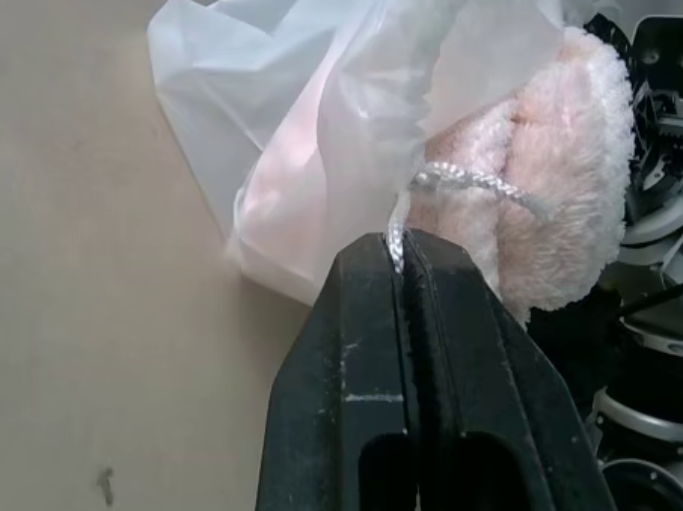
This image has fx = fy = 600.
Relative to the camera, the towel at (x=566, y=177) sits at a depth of 11.9 cm.
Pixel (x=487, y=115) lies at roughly 12.0 cm from the camera.
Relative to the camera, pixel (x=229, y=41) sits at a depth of 21.9 cm.
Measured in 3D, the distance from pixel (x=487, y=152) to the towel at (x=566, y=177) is 1.7 cm.
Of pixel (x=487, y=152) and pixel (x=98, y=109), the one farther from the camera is pixel (x=98, y=109).
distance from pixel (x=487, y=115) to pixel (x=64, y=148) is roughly 12.9 cm
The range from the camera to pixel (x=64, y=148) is 17.9 cm.
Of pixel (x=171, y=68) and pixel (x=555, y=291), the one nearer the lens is pixel (x=555, y=291).
